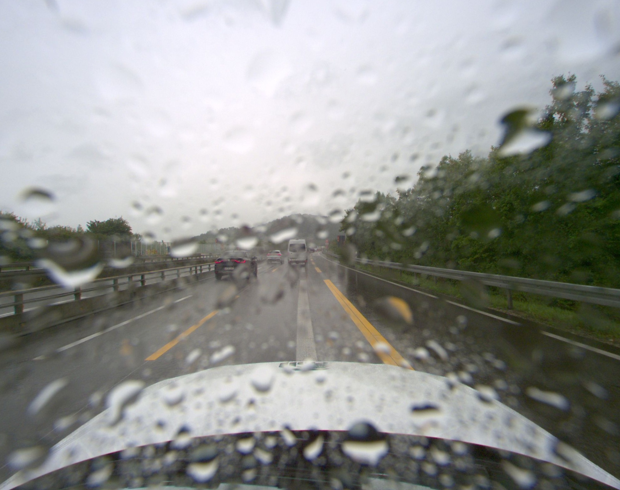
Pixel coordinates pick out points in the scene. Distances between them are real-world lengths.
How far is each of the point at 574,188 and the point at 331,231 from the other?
195ft

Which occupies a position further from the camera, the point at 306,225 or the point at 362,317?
the point at 306,225

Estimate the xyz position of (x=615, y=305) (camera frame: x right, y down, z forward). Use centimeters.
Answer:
(509, 100, 519)

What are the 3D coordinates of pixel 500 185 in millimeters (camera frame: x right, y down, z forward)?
(8411, -2592, 13661)

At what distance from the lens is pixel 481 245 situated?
15.1 meters

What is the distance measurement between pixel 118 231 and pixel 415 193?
61.1 metres

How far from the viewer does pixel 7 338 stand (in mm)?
5185

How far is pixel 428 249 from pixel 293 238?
12650 mm

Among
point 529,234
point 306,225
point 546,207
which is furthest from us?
point 306,225

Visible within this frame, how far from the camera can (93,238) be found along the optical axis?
51639 mm

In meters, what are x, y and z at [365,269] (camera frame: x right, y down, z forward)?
(4.17, 1.84, 22.98)

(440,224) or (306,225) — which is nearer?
(440,224)

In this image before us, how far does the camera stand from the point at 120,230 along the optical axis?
60.6 metres

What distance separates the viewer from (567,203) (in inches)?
431

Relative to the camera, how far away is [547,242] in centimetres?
1070

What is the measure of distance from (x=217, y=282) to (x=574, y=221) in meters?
14.1

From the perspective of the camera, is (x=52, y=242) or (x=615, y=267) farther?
(x=52, y=242)

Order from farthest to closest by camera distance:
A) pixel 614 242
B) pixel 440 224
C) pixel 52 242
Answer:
1. pixel 52 242
2. pixel 440 224
3. pixel 614 242

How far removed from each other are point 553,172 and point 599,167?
1172 mm

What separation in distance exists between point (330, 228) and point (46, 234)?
169 ft

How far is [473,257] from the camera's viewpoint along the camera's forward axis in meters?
15.4

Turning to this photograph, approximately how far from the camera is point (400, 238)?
26473mm

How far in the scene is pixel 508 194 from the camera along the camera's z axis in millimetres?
12699
